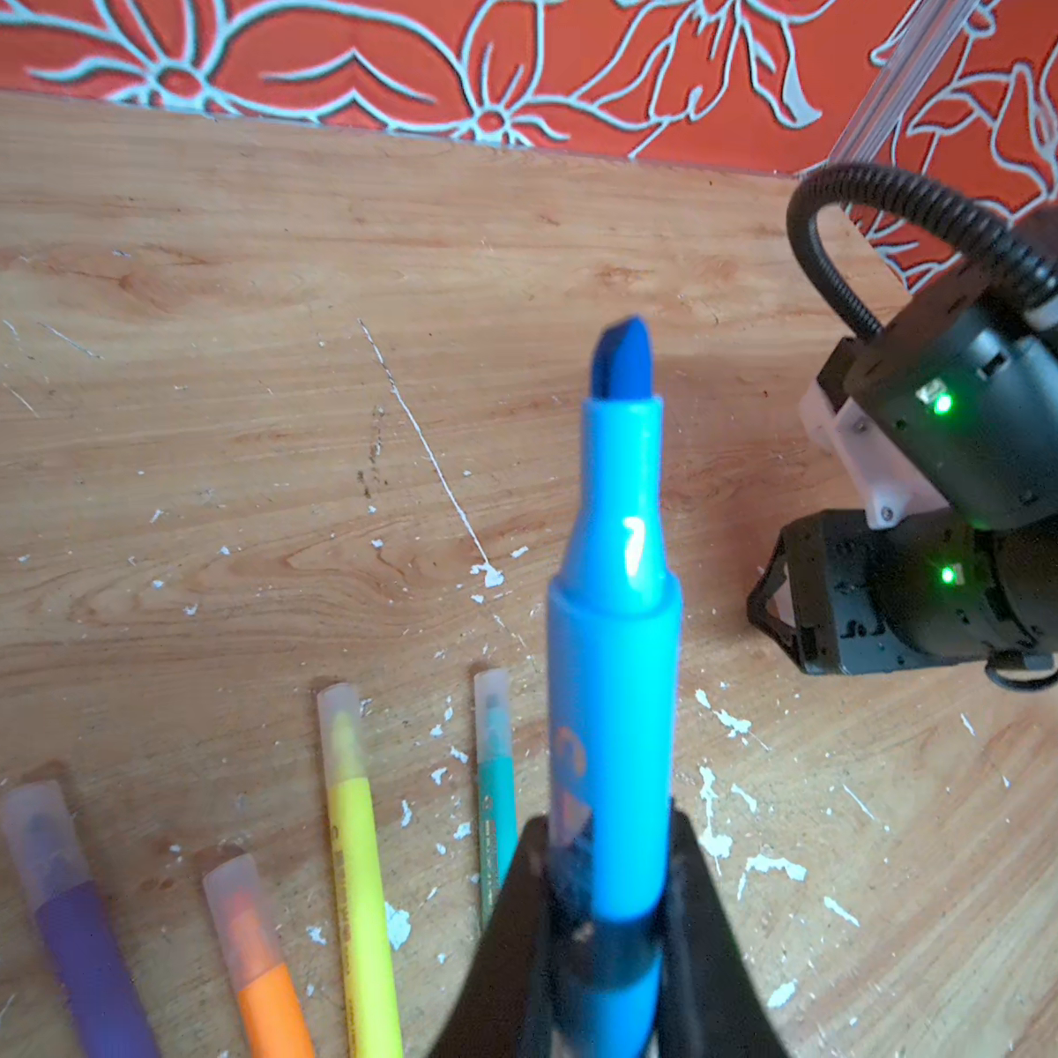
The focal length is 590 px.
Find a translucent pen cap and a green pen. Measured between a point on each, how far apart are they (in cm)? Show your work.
Translucent pen cap: pixel (37, 824), depth: about 19.1 cm
Green pen: pixel (495, 780), depth: about 24.5 cm
Gap in the image plane: about 14.0 cm
Depth gap = 24.5 - 19.1 = 5.4 cm
Total distance = sqrt(gap in the image plane^2 + depth gap^2) = sqrt(14.0^2 + 5.4^2) = 15.0 cm
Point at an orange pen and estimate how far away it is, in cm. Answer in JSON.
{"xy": [284, 1019], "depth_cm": 18.7}
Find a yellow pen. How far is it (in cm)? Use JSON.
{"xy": [361, 905], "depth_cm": 20.8}
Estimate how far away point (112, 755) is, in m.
0.21
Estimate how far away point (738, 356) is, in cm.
47.3
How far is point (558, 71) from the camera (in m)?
0.49
